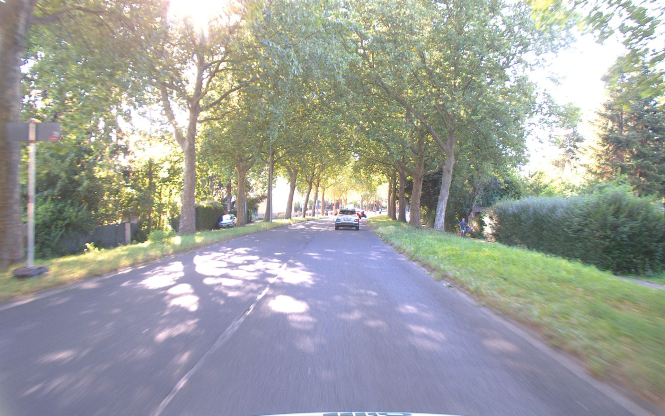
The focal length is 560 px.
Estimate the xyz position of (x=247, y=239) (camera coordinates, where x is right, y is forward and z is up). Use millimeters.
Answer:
(-4448, 27576, -1634)

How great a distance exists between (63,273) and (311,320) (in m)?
6.58

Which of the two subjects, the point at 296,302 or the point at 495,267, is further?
the point at 495,267

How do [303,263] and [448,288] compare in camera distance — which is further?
[303,263]

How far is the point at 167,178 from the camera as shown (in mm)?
37043

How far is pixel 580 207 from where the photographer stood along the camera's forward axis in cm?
2411

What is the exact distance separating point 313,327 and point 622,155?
5639 cm

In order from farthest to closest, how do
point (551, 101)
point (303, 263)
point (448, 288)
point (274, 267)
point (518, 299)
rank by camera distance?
point (551, 101), point (303, 263), point (274, 267), point (448, 288), point (518, 299)

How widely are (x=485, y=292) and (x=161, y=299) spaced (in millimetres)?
5553

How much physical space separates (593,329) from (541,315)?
0.94 m

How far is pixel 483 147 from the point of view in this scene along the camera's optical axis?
40235 mm

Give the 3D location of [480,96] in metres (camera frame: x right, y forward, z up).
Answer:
(9.06, 35.52, 6.53)

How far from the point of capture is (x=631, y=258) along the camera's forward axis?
2165 cm

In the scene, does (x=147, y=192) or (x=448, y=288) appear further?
(x=147, y=192)

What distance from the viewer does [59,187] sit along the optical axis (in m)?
27.4

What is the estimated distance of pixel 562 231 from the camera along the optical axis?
25769 millimetres

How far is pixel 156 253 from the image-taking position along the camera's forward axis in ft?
53.9

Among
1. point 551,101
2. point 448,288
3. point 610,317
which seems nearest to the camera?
point 610,317

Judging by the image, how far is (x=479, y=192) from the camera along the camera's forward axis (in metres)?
53.0

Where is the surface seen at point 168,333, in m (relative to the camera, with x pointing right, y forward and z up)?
(-2.03, 6.70, -1.47)

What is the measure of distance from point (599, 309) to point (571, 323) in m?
0.88

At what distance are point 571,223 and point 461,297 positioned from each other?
57.0 feet

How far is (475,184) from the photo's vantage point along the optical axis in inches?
2079
